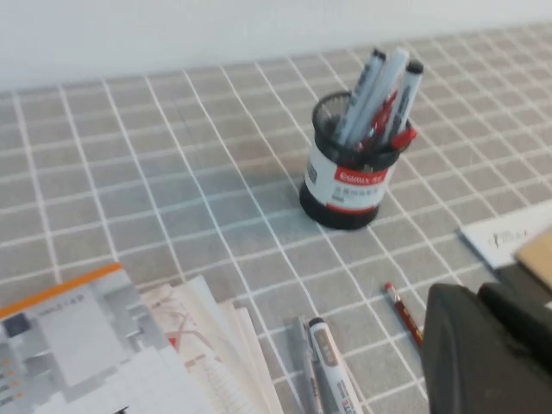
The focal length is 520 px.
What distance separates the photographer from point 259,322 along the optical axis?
0.436 m

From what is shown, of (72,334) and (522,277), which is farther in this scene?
(522,277)

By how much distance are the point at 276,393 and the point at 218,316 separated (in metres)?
0.075

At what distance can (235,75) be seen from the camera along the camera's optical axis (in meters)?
0.667

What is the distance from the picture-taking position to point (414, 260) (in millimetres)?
497

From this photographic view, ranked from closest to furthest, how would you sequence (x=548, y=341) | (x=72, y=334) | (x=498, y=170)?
1. (x=548, y=341)
2. (x=72, y=334)
3. (x=498, y=170)

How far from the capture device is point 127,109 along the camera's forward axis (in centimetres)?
59.8

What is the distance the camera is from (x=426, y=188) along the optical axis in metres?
0.566

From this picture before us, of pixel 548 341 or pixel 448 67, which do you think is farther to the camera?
pixel 448 67

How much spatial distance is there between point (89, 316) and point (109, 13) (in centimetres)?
36.2

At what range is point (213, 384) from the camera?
1.195 feet

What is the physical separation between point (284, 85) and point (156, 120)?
6.76 inches

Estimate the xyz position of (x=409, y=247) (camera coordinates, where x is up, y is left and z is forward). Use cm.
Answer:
(-3.3, -13.4, 50.7)

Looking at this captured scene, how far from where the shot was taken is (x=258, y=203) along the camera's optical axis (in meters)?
0.524

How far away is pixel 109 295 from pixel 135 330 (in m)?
0.037

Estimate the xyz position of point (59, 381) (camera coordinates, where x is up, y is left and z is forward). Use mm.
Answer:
(-106, 133, 331)

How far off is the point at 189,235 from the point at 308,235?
113 mm

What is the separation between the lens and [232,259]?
47.6 cm

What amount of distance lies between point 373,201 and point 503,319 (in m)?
0.403

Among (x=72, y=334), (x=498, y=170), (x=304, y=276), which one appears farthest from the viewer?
(x=498, y=170)

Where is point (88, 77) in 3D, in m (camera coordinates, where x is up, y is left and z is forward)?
(0.161, 0.215, 0.620)

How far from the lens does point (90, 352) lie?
1.138ft

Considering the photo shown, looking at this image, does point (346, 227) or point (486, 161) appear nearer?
point (346, 227)
